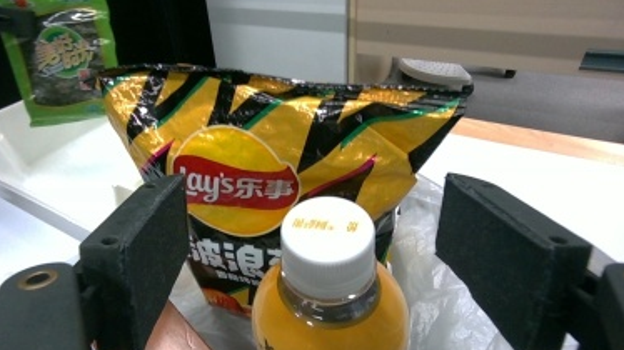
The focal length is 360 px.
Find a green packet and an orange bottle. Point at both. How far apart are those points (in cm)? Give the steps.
Green packet: at (59, 59), depth ≈ 36.2 cm
Orange bottle: at (329, 309), depth ≈ 11.5 cm
Difference across the image ≈ 28.6 cm
Depth difference = 36.2 - 11.5 = 24.7 cm
Distance = sqrt(difference across the image^2 + depth difference^2) = sqrt(28.6^2 + 24.7^2) = 37.8 cm
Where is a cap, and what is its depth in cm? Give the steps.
Location: (329, 260)
Edge pixels: (326, 197), (331, 298)
Apparent size = sqrt((331 - 326)^2 + (298 - 197)^2) = 101 px
True size ≈ 3.2 cm
Depth = focal length * true size / apparent size = 360 * 3.2 / 101 = 11.4 cm
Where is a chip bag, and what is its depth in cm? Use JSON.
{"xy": [272, 142], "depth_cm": 14.4}
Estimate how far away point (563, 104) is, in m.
1.667
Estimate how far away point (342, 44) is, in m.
1.531
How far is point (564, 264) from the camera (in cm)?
6.5
